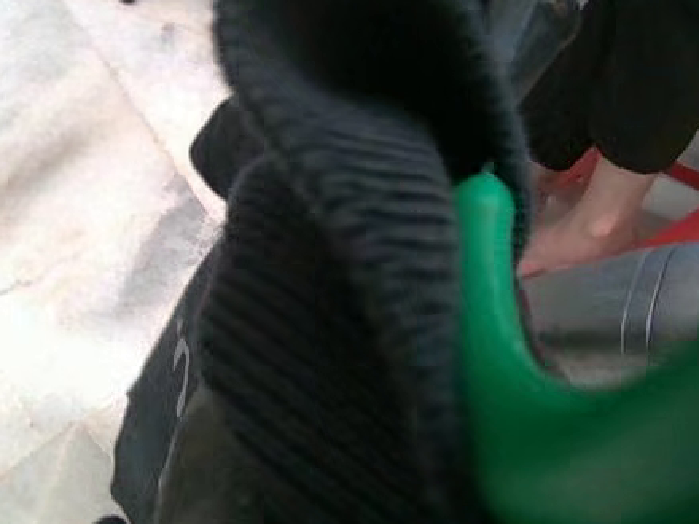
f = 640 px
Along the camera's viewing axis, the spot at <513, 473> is 6.4 cm out.
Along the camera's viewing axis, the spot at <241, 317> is 8.4 cm out.
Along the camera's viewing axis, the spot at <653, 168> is 75.9 cm out.
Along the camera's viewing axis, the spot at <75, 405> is 71.6 cm out.
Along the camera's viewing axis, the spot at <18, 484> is 66.8 cm out.
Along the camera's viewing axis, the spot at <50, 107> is 85.6 cm out.
